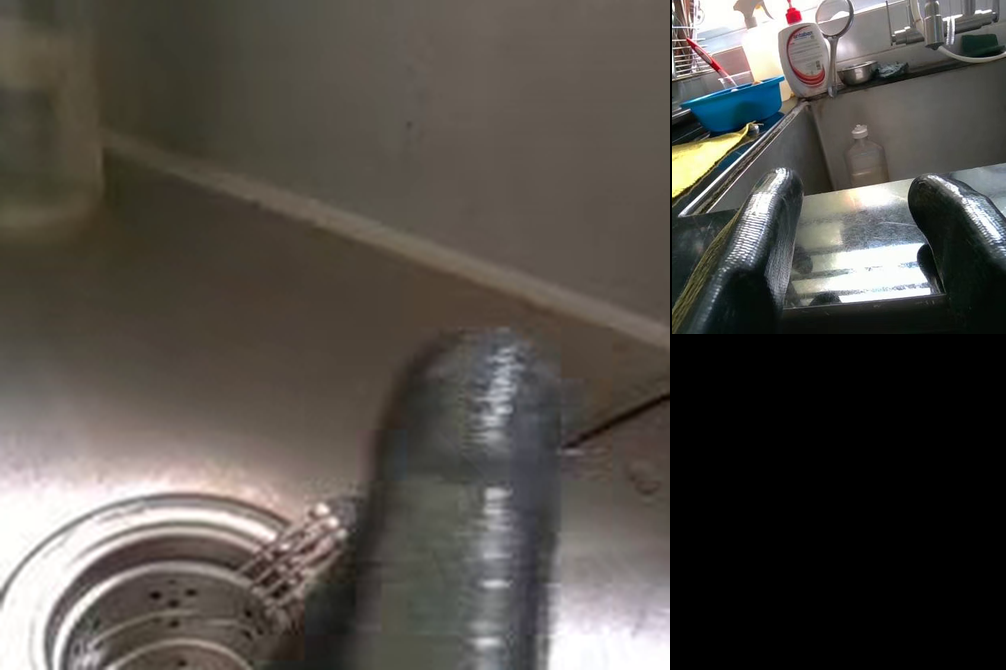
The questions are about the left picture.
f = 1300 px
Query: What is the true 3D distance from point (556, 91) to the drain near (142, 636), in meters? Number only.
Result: 0.237
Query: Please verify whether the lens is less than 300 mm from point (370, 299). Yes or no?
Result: no
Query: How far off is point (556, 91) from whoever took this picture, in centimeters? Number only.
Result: 46.3
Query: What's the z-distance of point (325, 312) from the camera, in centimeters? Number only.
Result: 51.0
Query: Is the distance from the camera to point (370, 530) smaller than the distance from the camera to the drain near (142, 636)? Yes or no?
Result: yes
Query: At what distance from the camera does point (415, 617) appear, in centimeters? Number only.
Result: 6.3
